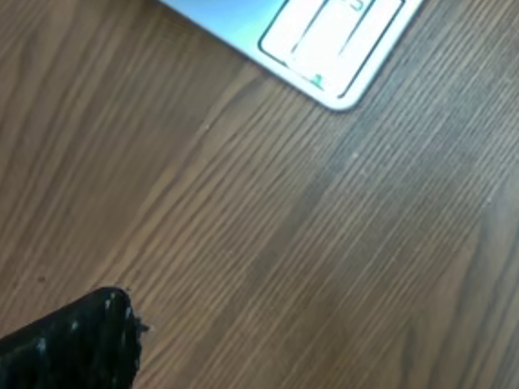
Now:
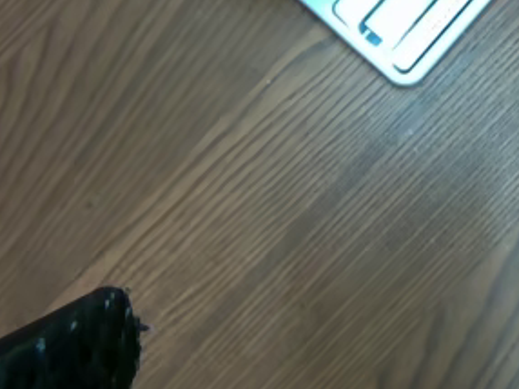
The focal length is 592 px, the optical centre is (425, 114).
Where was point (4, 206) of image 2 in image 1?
out of view
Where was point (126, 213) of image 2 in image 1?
[81, 281]
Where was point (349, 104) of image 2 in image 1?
[291, 137]
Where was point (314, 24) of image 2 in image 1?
[245, 64]
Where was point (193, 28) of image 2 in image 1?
[124, 85]
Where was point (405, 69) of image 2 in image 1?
[340, 94]
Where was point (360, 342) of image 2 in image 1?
[336, 372]
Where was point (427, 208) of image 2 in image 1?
[383, 227]
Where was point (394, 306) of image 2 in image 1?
[365, 330]
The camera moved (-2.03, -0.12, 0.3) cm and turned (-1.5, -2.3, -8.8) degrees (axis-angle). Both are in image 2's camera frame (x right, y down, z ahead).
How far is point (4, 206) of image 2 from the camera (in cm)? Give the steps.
Same point in image 1: out of view, so can't triangulate
Depth by eye ≈ 33.8 cm
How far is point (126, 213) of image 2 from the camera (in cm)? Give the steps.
Same point in image 1: (81, 281)
Lens distortion: small
With the camera's turn undone = (81, 281) rotated by (1.5, 2.3, 8.8) degrees = (94, 210)
Shift in x = 94 - 126 = -32 px
Pixels from centre = 94 - 425 = -331 px
Depth = (focal length * move right - pixels from centre * move ahead) / shift = (592 * (-2.03) - (-331) * 0.3) / (-32) = (-1201.76 - (-99.3)) / (-32) = -1102.46 / (-32) = 34.5 cm
